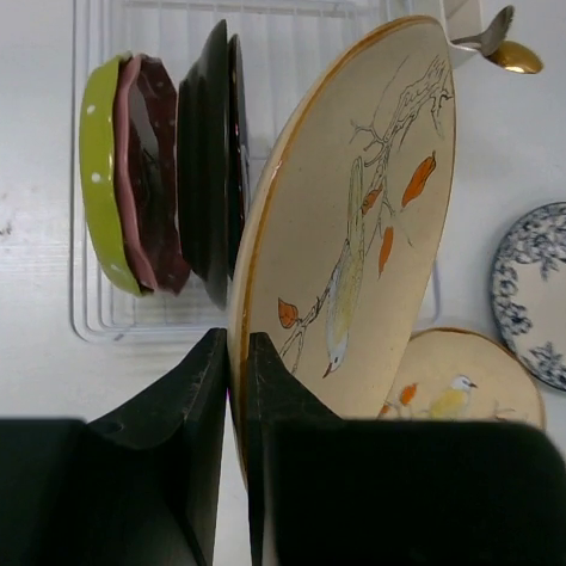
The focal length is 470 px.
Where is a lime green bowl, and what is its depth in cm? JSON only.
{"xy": [96, 118], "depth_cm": 30.4}
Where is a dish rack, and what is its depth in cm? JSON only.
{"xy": [291, 37], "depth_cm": 54.2}
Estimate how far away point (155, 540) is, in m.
0.066
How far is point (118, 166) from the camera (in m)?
0.302
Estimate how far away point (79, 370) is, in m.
0.464
